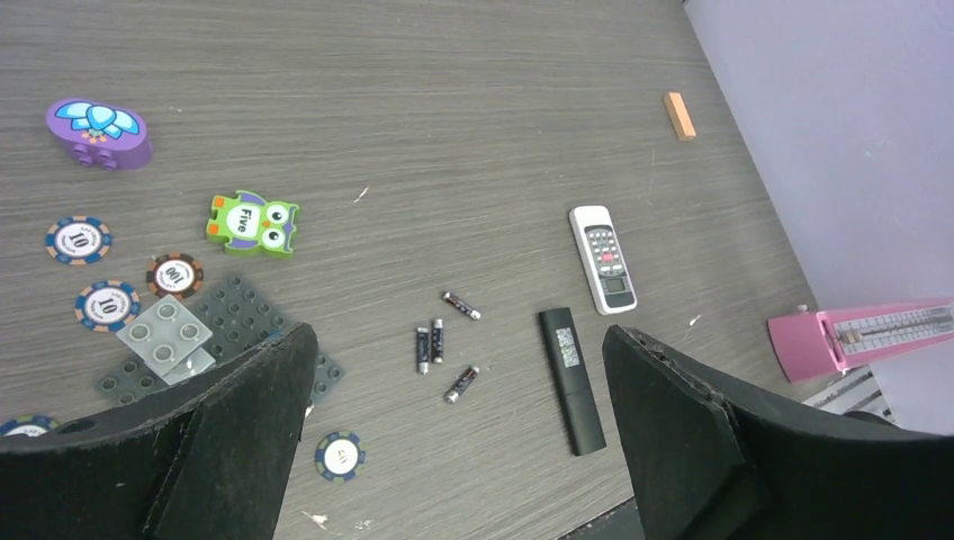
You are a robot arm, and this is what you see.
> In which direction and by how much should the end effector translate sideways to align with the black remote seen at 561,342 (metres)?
Right by 0.093 metres.
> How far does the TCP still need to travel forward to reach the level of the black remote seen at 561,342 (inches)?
7.5 inches.
